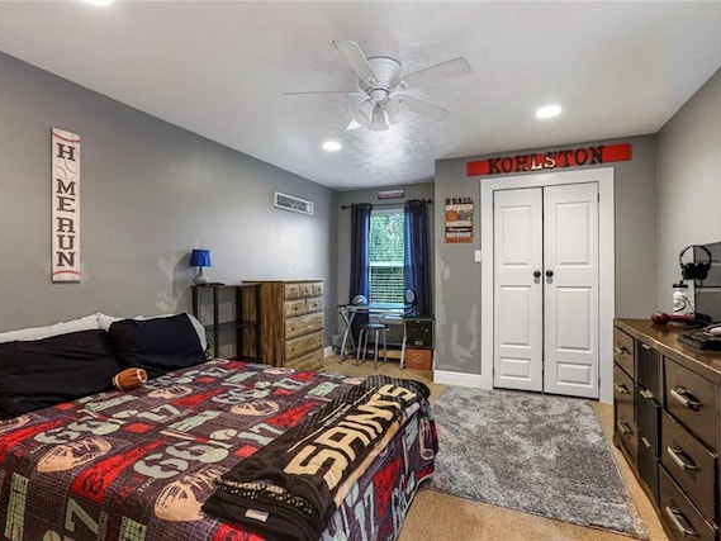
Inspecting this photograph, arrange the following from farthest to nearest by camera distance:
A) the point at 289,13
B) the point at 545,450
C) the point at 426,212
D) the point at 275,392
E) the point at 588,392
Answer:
the point at 426,212 > the point at 588,392 > the point at 545,450 > the point at 275,392 > the point at 289,13

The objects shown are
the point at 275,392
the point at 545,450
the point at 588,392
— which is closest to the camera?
the point at 275,392

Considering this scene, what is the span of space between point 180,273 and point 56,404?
4.80ft

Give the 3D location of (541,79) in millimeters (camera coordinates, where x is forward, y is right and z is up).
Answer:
(2325, 1124, 1187)

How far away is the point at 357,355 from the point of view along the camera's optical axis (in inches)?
203

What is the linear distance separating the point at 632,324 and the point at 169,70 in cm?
326

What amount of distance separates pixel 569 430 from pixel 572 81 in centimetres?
247

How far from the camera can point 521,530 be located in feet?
5.89

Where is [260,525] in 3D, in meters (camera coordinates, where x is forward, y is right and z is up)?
(0.99, -0.27, -0.68)

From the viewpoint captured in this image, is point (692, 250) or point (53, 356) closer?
point (53, 356)

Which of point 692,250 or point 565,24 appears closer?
point 565,24

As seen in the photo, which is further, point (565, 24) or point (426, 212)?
point (426, 212)

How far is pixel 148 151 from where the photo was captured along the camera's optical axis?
9.39 ft

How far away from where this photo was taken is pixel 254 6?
1688mm

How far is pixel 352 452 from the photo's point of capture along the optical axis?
4.24 ft

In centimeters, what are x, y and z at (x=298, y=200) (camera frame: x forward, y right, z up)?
(475, -79, 89)

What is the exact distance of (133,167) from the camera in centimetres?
275

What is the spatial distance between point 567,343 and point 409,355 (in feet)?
5.84

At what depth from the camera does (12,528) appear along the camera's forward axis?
52.3 inches

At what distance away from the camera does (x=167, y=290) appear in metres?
3.05

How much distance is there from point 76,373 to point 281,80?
205 cm

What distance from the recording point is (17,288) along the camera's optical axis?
82.8 inches

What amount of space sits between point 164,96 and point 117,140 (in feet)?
1.51
